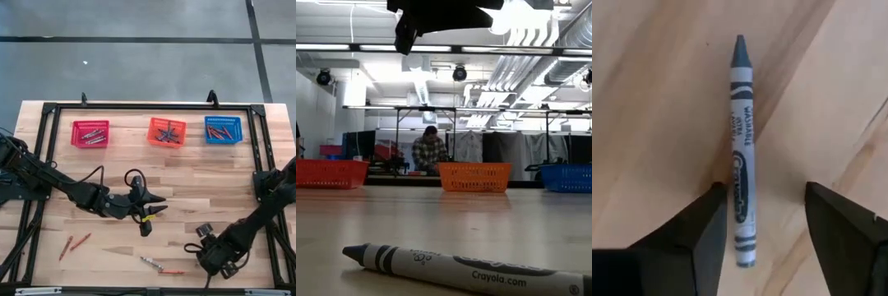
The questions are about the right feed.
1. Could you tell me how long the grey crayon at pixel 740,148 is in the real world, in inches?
3.6 in
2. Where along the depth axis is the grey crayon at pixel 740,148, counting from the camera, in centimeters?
10.2 cm
